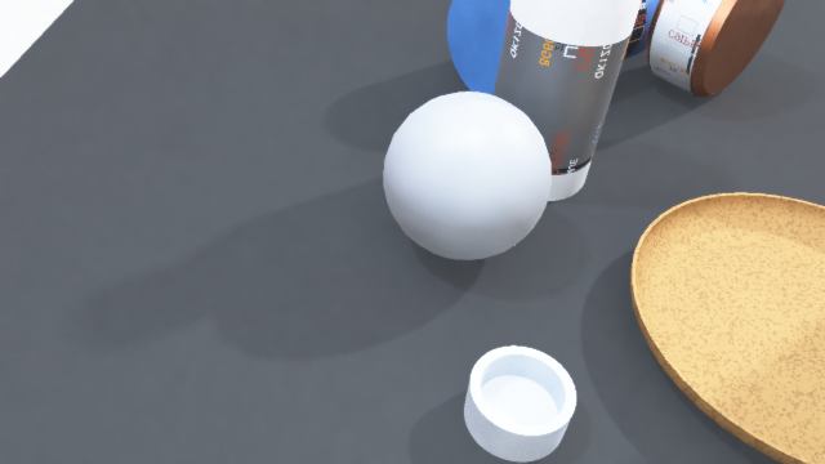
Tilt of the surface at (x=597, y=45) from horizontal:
89 degrees
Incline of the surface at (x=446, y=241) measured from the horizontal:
77 degrees
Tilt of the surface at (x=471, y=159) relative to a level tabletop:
40 degrees
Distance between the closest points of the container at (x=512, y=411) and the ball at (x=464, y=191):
40 mm
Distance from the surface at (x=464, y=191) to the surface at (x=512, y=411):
77 mm
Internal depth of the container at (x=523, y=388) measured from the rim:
12 mm
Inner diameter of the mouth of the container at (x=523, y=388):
28 mm
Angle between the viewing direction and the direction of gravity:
47 degrees
